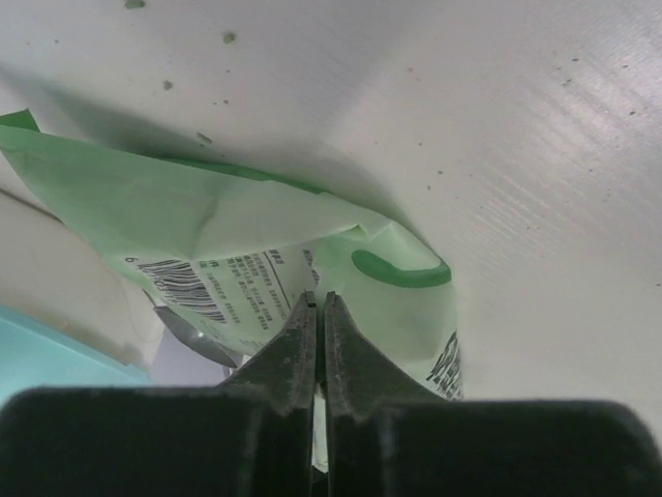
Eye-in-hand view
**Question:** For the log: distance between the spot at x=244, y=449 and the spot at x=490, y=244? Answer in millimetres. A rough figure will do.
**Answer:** 139

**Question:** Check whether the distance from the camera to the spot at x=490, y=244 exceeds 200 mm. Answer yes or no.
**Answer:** No

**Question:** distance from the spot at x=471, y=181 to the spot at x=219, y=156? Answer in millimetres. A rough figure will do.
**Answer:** 98

